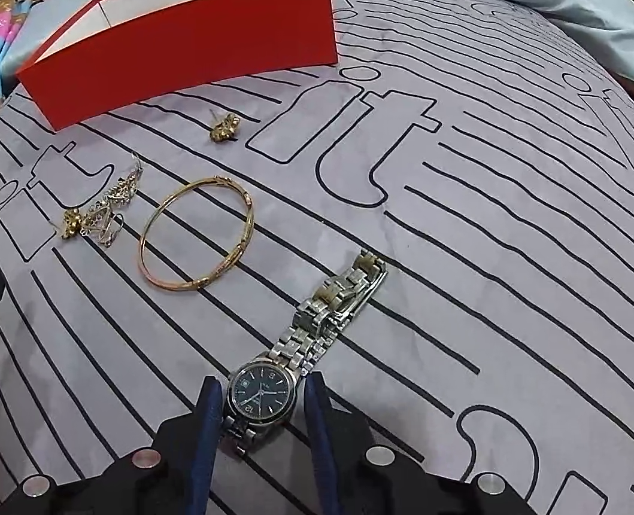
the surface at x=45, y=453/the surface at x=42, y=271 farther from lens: the surface at x=42, y=271
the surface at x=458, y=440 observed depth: 109 mm
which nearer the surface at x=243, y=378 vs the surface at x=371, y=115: the surface at x=243, y=378
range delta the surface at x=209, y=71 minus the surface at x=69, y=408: 101 mm
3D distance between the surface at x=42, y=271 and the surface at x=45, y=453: 100 mm
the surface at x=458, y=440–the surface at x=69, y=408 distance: 155 mm
